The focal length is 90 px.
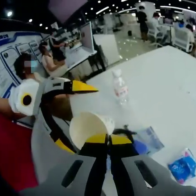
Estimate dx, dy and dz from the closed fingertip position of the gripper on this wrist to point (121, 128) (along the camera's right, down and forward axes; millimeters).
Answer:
(65, 70, 192)

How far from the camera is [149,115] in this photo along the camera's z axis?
309mm

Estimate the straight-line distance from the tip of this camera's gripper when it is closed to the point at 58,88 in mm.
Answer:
132

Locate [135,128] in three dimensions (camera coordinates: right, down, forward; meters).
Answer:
(0.143, 0.122, 0.301)

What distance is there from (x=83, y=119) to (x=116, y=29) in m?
5.558

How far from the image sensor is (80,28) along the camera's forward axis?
2.154ft

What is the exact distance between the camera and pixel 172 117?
0.253m

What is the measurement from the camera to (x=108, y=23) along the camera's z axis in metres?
3.523

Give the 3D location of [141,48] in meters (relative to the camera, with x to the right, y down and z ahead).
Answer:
(1.455, -1.711, 2.331)

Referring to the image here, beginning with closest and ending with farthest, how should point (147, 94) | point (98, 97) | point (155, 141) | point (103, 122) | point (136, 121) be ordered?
point (103, 122)
point (155, 141)
point (136, 121)
point (147, 94)
point (98, 97)

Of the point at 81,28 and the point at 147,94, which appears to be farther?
the point at 81,28

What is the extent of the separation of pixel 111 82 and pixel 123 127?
29.8 cm

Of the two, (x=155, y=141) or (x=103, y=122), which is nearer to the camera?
(x=103, y=122)

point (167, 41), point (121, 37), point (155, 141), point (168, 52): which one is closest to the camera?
point (155, 141)

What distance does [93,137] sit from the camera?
0.107 meters

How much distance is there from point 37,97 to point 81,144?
13.1cm

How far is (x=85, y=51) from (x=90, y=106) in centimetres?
53.4

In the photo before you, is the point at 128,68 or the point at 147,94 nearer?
the point at 147,94

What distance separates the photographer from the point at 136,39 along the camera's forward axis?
9.954ft

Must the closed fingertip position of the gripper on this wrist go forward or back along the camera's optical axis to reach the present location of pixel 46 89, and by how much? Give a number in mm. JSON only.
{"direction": "forward", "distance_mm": 44}

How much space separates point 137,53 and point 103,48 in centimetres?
112.1

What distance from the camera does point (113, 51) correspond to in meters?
1.873

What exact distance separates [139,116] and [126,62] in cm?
47.3

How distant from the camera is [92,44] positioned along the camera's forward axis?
53.4 centimetres

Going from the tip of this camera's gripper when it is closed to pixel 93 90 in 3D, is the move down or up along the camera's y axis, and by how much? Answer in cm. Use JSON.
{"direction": "up", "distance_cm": 6.5}

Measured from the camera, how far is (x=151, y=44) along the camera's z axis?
90.63 inches

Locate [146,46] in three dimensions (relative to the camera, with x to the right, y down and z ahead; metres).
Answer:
(1.692, -1.882, 2.360)
